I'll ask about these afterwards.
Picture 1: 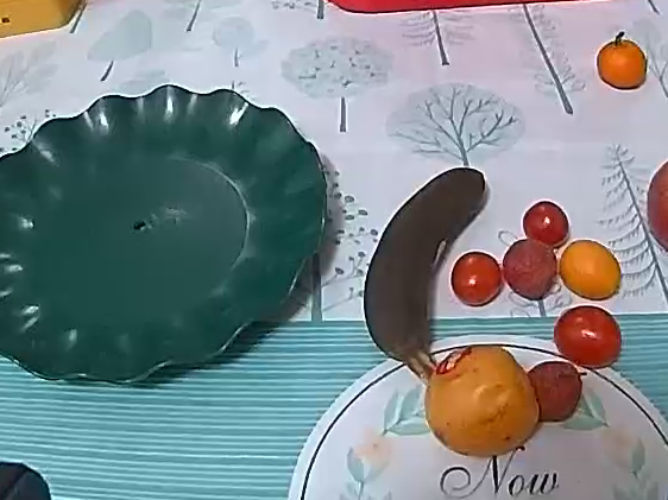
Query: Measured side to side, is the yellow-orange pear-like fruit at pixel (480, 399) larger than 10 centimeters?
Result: Nope
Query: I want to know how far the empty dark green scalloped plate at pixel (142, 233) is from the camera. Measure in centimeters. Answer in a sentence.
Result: Its depth is about 44.8 centimeters.
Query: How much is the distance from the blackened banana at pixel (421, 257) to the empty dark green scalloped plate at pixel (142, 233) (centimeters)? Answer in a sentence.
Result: My estimate is 17.7 centimeters.
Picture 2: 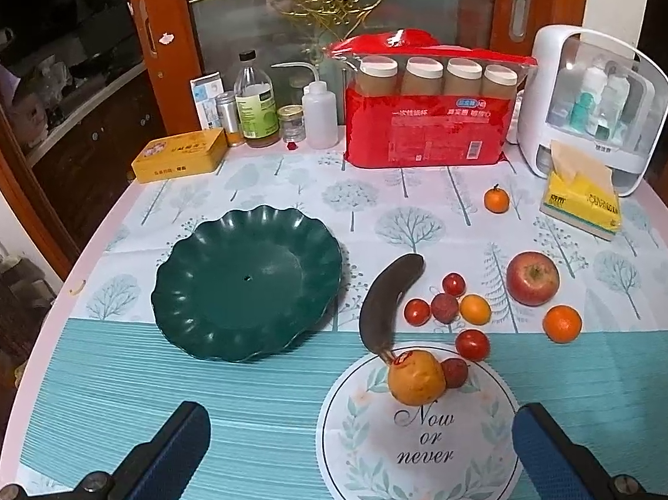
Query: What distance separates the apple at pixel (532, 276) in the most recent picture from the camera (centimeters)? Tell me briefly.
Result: Estimated at 37.8 centimeters.
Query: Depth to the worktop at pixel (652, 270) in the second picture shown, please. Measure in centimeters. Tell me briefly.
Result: Looks like 44.5 centimeters.
